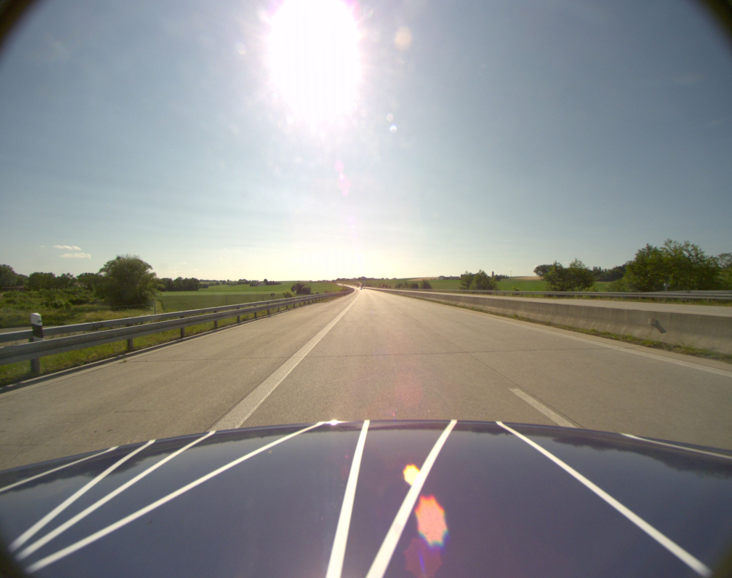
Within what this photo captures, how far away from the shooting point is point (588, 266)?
3290cm

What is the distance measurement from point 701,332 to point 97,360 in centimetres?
1376

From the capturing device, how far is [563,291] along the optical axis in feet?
105

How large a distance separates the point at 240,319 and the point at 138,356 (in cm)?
723

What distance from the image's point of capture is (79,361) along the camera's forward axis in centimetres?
612

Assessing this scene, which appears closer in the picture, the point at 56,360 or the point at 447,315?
the point at 56,360

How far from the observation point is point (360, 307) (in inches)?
865

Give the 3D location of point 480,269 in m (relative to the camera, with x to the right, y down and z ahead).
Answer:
(24.60, -4.79, 55.79)

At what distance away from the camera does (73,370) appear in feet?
18.4

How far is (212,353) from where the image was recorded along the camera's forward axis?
23.5 ft

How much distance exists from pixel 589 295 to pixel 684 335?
76.9ft

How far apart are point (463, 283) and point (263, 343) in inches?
2381

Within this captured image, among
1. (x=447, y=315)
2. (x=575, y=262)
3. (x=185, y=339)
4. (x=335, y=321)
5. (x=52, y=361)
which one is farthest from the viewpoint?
(x=575, y=262)

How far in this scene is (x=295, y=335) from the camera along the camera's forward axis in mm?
9445

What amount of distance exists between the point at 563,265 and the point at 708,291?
14267 mm

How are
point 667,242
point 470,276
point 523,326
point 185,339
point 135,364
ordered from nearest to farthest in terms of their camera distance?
point 135,364
point 185,339
point 523,326
point 667,242
point 470,276

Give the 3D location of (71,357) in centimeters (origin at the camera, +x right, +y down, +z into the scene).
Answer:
(-625, 137, 542)

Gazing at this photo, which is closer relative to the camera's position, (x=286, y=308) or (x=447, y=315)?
(x=447, y=315)

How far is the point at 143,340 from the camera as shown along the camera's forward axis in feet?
23.5

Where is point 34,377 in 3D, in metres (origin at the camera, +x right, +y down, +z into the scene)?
(-6.57, 1.68, 5.07)

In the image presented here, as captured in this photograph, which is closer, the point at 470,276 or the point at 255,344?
the point at 255,344

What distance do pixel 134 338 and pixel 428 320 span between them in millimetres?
10622

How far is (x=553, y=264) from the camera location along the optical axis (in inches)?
1318
